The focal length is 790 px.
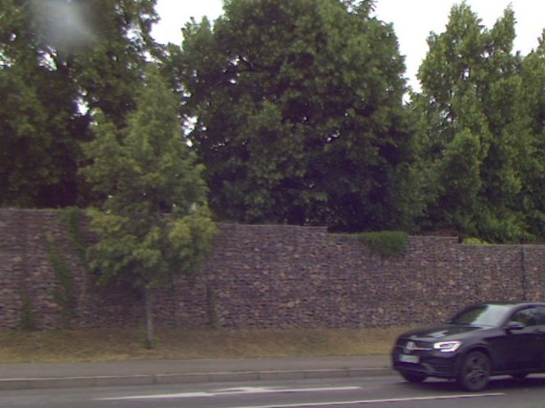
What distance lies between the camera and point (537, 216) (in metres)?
32.9

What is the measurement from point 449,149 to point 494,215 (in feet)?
13.6

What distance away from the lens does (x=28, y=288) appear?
1899 centimetres

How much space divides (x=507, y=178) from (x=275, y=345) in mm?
14513

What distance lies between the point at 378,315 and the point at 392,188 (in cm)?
457

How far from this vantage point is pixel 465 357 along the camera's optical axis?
45.6 ft

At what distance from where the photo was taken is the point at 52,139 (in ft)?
76.4

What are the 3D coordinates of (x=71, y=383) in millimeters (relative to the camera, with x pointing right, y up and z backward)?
(-3267, -2817, -12793)

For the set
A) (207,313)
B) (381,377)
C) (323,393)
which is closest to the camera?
(323,393)

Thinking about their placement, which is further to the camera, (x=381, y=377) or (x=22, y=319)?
(x=22, y=319)

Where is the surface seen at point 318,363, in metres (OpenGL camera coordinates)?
(0.94, -3.10, -15.77)

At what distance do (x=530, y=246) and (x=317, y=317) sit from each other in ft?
29.9

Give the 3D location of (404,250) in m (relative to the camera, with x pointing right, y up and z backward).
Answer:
(4.20, -1.41, -24.81)

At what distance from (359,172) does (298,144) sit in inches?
110

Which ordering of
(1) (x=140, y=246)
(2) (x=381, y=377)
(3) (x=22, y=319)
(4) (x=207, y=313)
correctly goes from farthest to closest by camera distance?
(4) (x=207, y=313)
(3) (x=22, y=319)
(1) (x=140, y=246)
(2) (x=381, y=377)

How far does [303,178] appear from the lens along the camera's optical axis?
2537cm

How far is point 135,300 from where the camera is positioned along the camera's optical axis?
20239 millimetres

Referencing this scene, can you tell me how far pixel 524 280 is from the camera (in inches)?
1067

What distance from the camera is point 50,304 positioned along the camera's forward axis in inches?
753

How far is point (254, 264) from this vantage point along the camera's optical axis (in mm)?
22189

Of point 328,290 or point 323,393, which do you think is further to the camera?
point 328,290

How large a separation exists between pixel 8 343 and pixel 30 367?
4095 millimetres

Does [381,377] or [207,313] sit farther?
[207,313]
